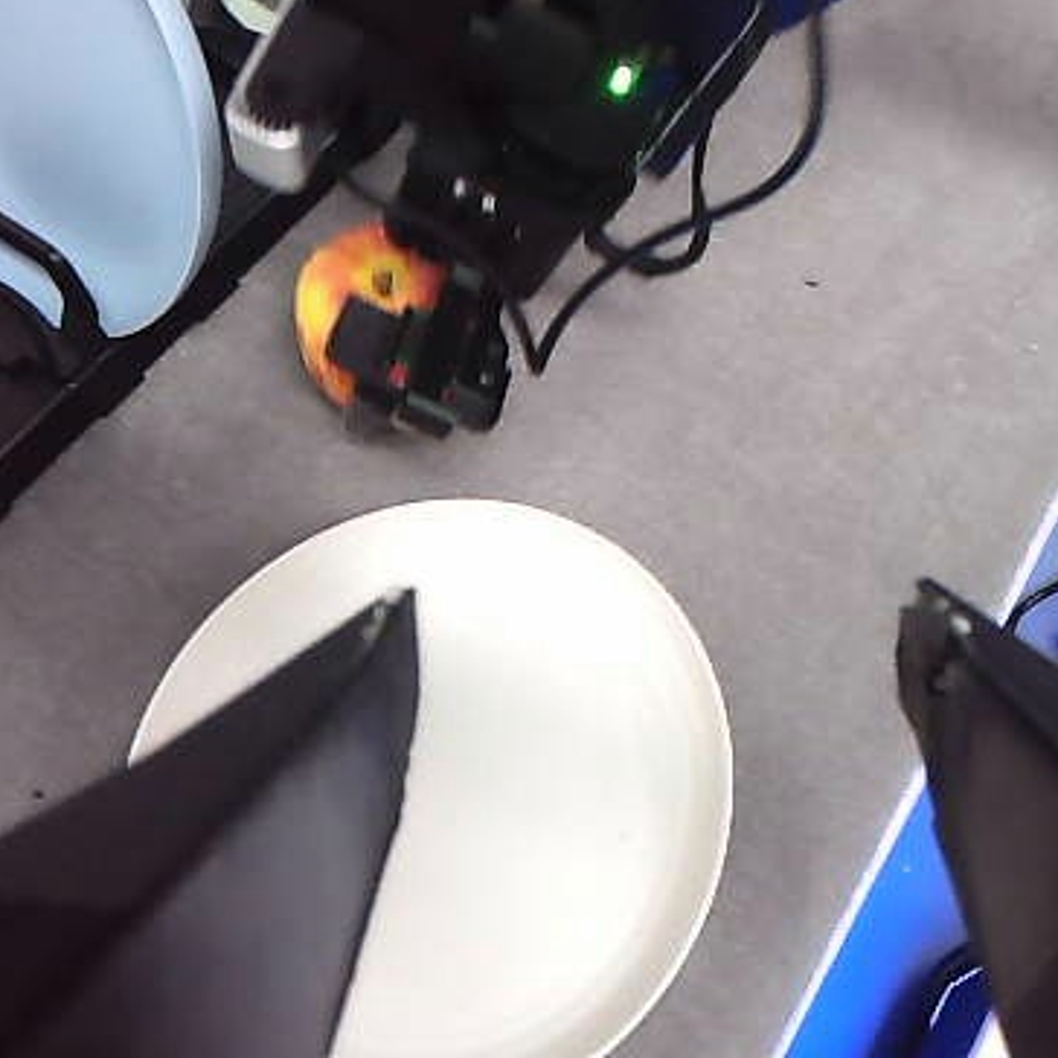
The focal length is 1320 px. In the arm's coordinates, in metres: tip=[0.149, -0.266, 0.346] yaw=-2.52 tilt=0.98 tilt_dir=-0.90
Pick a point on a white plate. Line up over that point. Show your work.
White plate: at (475, 765)
Spot straight below the gripper: below the image
Error right in the image ≈ -0.088 m
Error up in the image ≈ 0.104 m
Image right, in the arm's axes = (cos(yaw), sin(yaw)) = (cos(-2.52), sin(-2.52)) = (-0.813, -0.582)
Image up, in the arm's axes = (-sin(yaw), cos(yaw)) = (0.582, -0.813)
Move = error right * image right + error up * image up = -0.088 * (-0.813, -0.582) + 0.104 * (0.582, -0.813) = (0.132, -0.033) m
Target = tip + move = (0.149, -0.266) + (0.132, -0.033) = (0.281, -0.299) m
Distance to move = sqrt(0.132^2 + (-0.033)^2) = 0.136 m
Lined up already (within 0.02 m)? 0.136 >= 0.02, so no
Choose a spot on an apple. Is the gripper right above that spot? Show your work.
Apple: at (353, 286)
Spot straight below the gripper: below the image
Error right in the image ≈ -0.133 m
Error up in the image ≈ 0.260 m
Image right, in the arm's axes = (cos(yaw), sin(yaw)) = (cos(-2.52), sin(-2.52)) = (-0.813, -0.582)
Image up, in the arm's axes = (-sin(yaw), cos(yaw)) = (0.582, -0.813)
Move = error right * image right + error up * image up = -0.133 * (-0.813, -0.582) + 0.260 * (0.582, -0.813) = (0.259, -0.134) m
Target = tip + move = (0.149, -0.266) + (0.259, -0.134) = (0.408, -0.400) m
Distance to move = sqrt(0.259^2 + (-0.134)^2) = 0.292 m
Lined up (within 0.02 m)? 0.292 >= 0.02, so no
